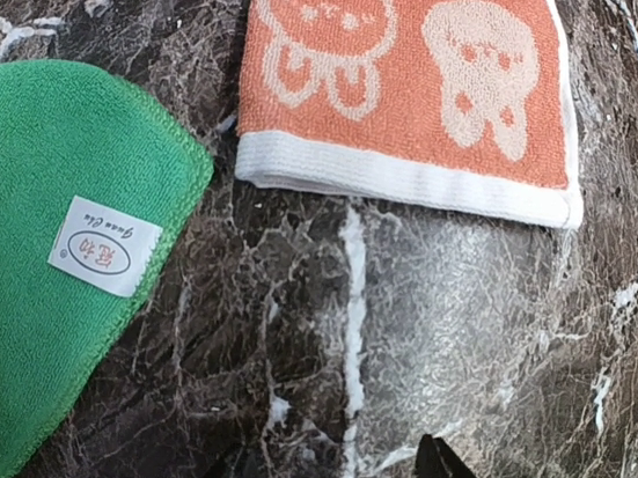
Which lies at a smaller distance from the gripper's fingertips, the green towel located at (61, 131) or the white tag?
the white tag
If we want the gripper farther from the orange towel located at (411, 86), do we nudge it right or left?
left
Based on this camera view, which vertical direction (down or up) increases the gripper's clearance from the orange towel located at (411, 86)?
down
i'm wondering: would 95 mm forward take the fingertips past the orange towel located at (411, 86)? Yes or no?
yes
